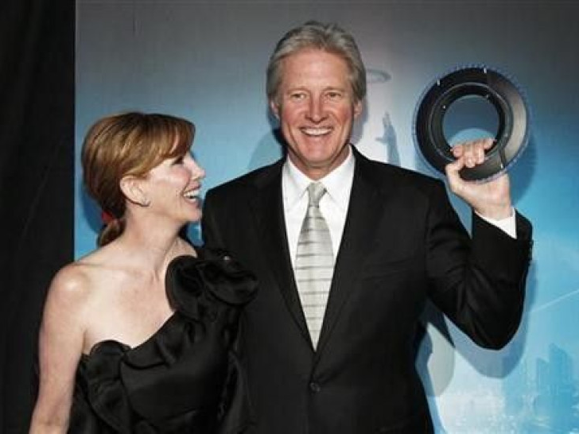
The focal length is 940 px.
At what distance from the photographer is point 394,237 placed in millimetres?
2273

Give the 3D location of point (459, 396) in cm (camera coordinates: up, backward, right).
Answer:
(-60, -316, 57)

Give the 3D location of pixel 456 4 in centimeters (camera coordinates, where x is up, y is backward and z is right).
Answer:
(71, -316, 56)

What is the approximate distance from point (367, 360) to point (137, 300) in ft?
1.82

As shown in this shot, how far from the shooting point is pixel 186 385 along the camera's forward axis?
213cm

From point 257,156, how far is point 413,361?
3.60ft

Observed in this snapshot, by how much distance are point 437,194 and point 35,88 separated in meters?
1.45

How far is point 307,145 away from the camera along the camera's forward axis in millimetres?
2316

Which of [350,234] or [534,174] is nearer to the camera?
[350,234]

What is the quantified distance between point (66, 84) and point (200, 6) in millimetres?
525

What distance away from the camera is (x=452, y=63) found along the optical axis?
3154mm

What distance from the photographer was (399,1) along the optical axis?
3.17 meters

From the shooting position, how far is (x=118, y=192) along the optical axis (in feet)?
7.24

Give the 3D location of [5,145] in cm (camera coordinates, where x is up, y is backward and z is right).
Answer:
(22, -298, -90)

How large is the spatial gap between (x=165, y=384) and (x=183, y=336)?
0.11 metres

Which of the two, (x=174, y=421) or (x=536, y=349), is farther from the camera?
(x=536, y=349)

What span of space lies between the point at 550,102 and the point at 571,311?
2.31 feet

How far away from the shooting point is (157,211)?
2.21 meters

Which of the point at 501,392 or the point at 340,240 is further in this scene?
the point at 501,392

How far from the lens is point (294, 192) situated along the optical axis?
7.87ft

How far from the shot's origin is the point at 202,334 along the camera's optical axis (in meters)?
2.18
